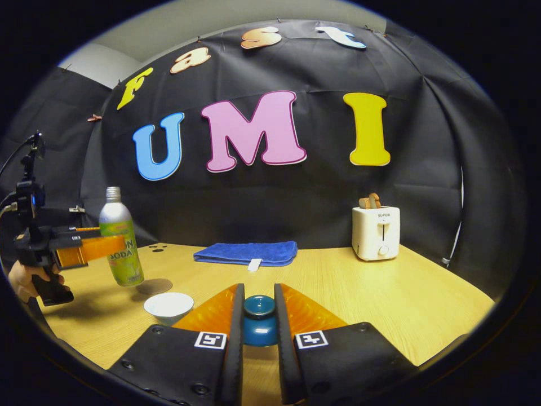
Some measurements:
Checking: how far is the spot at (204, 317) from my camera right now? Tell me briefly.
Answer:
In camera coordinates, the spot at (204, 317) has a depth of 8 centimetres.
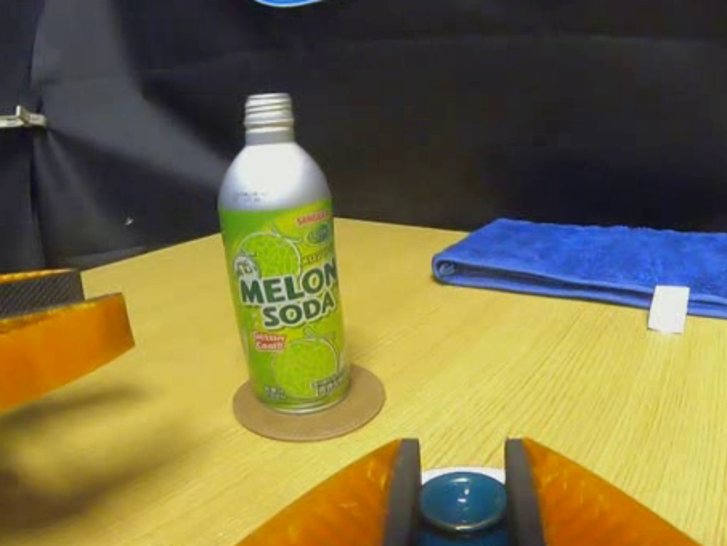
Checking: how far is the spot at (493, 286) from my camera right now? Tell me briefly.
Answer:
In camera coordinates, the spot at (493, 286) has a depth of 49 centimetres.
